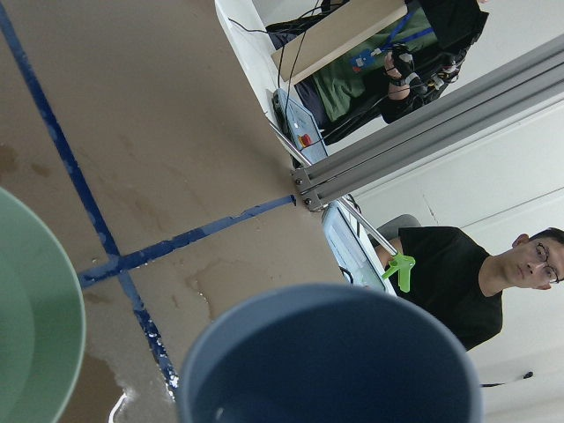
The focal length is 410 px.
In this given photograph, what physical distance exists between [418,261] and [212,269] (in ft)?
4.187

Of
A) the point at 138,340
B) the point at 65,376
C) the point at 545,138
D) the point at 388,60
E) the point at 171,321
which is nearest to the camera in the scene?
the point at 65,376

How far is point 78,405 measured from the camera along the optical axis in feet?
0.663

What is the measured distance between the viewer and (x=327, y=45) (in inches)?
46.53

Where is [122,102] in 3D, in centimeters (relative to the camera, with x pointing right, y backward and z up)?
(-13.3, -33.8, 8.9)

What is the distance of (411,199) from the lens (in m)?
2.436

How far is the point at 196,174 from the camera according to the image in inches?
15.29

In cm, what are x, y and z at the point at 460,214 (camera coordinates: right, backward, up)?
(102.7, -236.2, -2.6)

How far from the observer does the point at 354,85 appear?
60.08 inches

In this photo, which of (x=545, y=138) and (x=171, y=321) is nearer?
(x=171, y=321)

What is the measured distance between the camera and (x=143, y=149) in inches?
13.16

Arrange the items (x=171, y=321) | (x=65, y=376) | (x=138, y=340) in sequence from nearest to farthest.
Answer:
1. (x=65, y=376)
2. (x=138, y=340)
3. (x=171, y=321)

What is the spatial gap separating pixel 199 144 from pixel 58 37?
0.505 ft

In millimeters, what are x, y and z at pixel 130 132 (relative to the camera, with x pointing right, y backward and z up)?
(-123, -330, 63)

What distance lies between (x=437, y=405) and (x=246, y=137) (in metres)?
0.417

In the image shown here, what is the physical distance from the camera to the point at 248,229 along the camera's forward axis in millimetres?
431

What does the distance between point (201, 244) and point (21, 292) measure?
17.4 cm

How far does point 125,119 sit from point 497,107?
43.2 cm

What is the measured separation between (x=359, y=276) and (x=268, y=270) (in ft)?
1.838

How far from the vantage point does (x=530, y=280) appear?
1.388 meters

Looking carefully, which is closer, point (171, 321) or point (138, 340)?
point (138, 340)

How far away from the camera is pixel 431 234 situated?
1.503 m

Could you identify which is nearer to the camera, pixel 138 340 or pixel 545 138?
pixel 138 340
